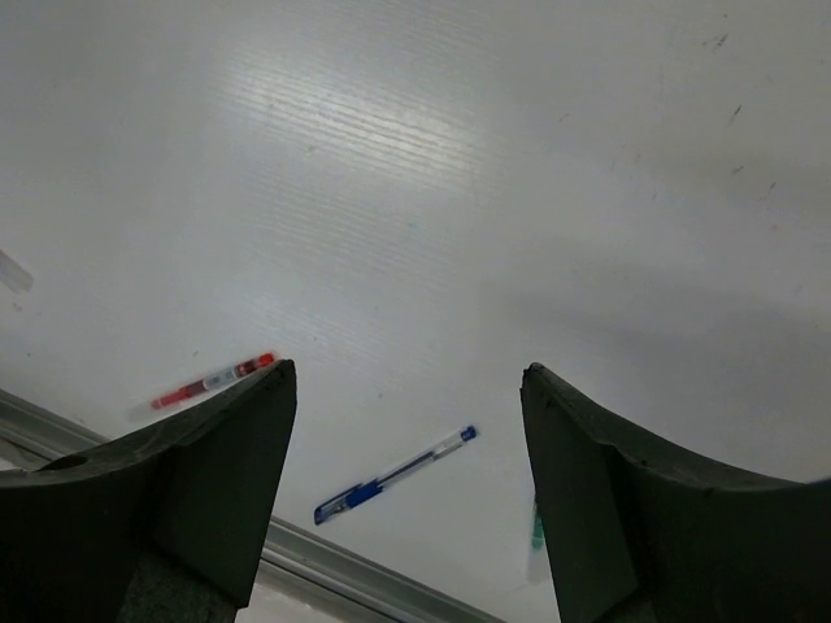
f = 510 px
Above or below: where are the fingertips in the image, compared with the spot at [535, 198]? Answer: Below.
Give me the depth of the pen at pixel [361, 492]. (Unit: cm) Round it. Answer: 37
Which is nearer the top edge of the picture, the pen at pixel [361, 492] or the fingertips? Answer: The fingertips.
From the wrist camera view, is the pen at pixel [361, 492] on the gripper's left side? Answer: Yes.
